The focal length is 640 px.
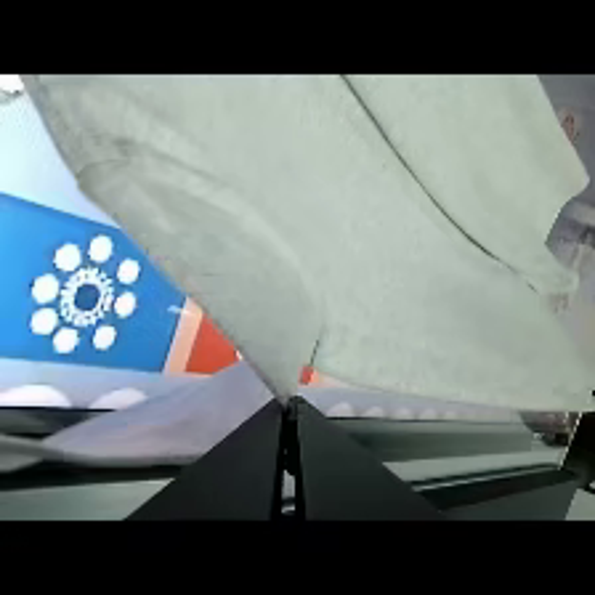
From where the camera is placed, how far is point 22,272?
0.286m

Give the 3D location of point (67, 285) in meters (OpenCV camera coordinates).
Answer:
(-0.100, -0.011, 0.303)

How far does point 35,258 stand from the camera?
0.288 metres

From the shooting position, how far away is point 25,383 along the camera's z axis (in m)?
0.301

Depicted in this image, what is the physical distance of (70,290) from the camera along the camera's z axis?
0.304 metres

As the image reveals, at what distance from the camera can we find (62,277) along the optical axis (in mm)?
300

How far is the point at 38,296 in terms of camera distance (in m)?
0.294

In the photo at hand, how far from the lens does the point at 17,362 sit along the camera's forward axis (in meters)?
0.296

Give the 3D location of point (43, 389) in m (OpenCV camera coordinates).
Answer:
(-0.113, 0.039, 0.309)

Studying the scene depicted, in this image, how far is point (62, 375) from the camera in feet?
1.030

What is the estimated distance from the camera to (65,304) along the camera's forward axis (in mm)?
305
